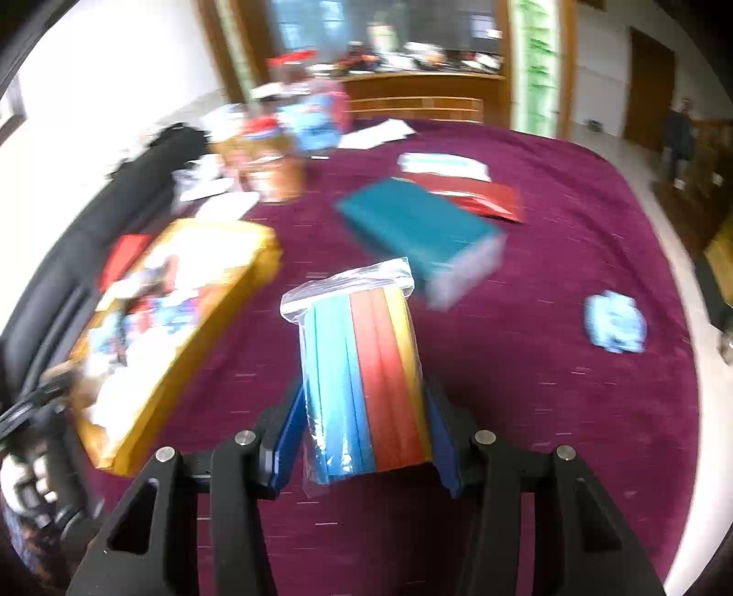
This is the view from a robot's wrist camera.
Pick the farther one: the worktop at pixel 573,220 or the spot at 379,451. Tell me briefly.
That would be the worktop at pixel 573,220.

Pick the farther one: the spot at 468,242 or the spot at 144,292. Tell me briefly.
That would be the spot at 144,292.

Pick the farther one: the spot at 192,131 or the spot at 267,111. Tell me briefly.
That would be the spot at 192,131.

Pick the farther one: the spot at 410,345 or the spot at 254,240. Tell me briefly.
That would be the spot at 254,240.

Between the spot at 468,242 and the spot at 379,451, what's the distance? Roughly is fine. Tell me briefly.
~180 millimeters

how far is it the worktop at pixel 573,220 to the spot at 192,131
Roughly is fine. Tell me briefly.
About 1688 millimeters, straight-line.

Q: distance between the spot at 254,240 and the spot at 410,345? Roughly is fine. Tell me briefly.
Around 240 millimeters.

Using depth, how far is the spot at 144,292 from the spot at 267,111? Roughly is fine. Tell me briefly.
The distance is about 306 millimeters.

